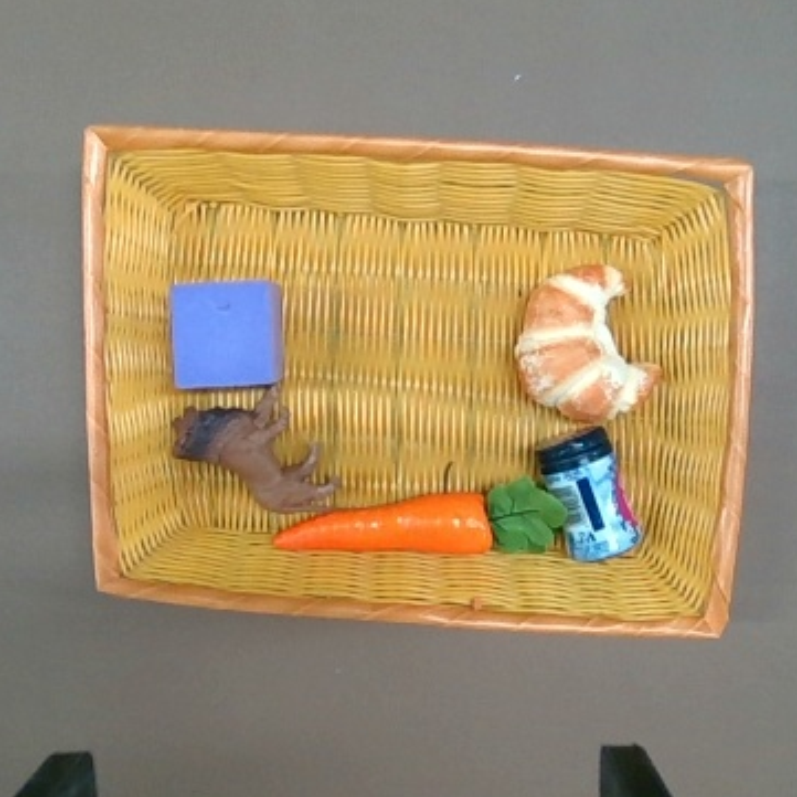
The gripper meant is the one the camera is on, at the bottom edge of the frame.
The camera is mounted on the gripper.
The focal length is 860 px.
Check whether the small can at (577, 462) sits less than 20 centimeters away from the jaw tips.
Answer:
no
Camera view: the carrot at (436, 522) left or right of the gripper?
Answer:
It's right for the carrot at (436, 522).
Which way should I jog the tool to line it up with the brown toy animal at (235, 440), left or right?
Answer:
For the brown toy animal at (235, 440), it's left.
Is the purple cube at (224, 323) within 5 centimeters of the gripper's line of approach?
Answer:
no
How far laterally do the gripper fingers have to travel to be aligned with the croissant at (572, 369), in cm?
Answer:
11.3 centimeters to the right, more or less.
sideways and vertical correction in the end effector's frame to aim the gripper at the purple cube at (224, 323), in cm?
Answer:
The alignment correction needed for the purple cube at (224, 323) in the gripper frame is 9.5 centimeters to the left and 9.4 centimeters up.
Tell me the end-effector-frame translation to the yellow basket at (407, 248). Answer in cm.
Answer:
It's 1.3 centimeters to the right, 14.4 centimeters up and 41.2 centimeters forward.
